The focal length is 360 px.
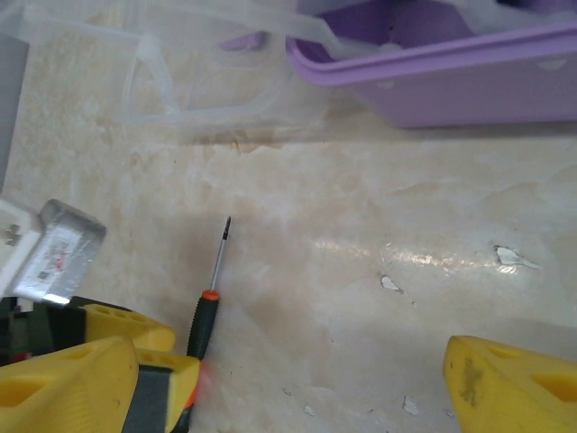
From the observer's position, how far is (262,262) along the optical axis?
217mm

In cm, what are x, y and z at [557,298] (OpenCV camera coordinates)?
(10.0, 2.9, 13.1)

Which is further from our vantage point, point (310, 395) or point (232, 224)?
point (232, 224)

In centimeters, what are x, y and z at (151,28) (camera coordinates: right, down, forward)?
(-5.6, -7.8, 14.2)

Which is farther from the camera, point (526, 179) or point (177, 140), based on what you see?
point (177, 140)

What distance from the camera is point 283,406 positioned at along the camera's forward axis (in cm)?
19.5

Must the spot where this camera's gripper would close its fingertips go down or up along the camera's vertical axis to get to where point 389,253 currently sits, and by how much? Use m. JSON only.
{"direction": "up", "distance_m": 0.019}

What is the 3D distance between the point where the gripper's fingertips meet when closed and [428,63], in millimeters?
89

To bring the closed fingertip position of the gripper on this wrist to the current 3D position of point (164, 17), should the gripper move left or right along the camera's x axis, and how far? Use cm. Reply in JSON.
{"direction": "left", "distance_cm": 4.8}

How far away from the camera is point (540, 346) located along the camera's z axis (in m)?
0.13

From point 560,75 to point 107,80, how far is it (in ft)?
1.31

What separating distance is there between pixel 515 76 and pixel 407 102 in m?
0.04

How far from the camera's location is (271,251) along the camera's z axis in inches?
8.42

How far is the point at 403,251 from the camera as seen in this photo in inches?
6.59

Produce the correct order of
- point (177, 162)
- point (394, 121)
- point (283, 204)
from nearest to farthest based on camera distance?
point (394, 121) < point (283, 204) < point (177, 162)

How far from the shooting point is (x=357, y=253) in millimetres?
181

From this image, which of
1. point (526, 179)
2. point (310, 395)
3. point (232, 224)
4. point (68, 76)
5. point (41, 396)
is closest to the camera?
point (41, 396)

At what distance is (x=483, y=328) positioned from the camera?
0.472 ft

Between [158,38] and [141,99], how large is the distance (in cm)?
20.2

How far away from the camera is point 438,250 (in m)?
0.16

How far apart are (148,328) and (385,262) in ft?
0.52

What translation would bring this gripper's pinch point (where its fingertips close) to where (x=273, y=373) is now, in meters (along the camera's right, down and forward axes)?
(-0.009, 0.052, 0.108)

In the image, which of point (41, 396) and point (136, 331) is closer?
point (41, 396)

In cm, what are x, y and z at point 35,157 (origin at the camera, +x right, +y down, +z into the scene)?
(-33.9, -8.4, 47.0)

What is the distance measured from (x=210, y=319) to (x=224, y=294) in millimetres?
18

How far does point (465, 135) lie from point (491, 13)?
0.246 feet

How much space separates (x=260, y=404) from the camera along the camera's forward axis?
8.03 inches
